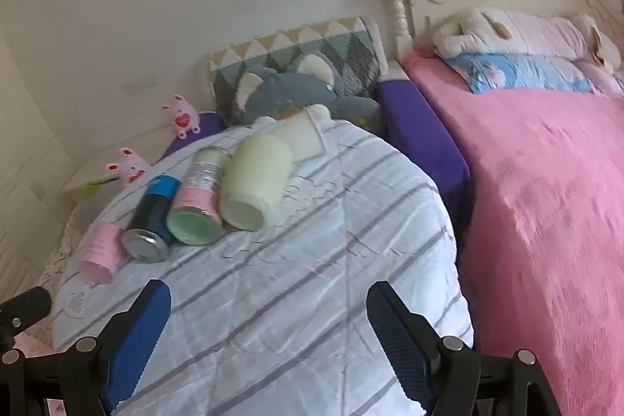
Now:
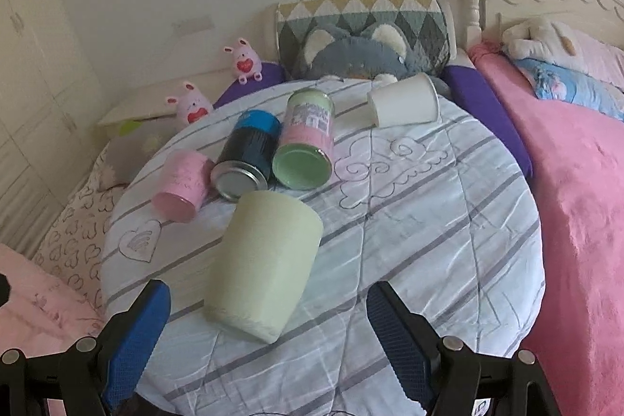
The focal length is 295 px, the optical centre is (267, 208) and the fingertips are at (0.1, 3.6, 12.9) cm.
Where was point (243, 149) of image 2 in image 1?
[146, 216]
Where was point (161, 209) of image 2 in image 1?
[89, 274]
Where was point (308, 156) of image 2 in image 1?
[194, 216]
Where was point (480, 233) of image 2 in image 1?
[357, 262]
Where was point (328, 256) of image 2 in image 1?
[207, 303]
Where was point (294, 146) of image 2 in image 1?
[180, 209]
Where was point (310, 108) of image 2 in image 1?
[205, 167]
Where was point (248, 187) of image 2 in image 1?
[151, 249]
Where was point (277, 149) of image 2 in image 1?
[169, 213]
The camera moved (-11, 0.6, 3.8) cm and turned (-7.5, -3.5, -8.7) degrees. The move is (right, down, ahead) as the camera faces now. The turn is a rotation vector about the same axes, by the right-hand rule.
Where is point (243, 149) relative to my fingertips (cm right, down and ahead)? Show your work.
Same point in image 1: (146, 216)
Lens distortion: too large to triangulate
Depth ≈ 31.0 cm
Right of the camera = (x − centre x) × depth / focal length = (243 − 267) × 31.0 / 295 = -2.5 cm
Down from the camera = (y − centre y) × depth / focal length = (149 − 208) × 31.0 / 295 = -6.2 cm
Offset = (right, down, depth) − fingertips = (-2.5, -6.2, 31.0) − (0.1, 3.6, 12.9) = (-2.6, -9.8, 18.1) cm
Between the fingers? no
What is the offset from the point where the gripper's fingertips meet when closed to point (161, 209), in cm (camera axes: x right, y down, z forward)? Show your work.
Same point in image 1: (89, 274)
Lens distortion: too large to triangulate
Depth ≈ 32.7 cm
Right of the camera ≈ -12.2 cm
Down from the camera ≈ 0.1 cm
Offset = (right, down, depth) − fingertips = (-12.2, 0.1, 32.7) − (0.1, 3.6, 12.9) = (-12.3, -3.5, 19.8) cm
Between the fingers? no
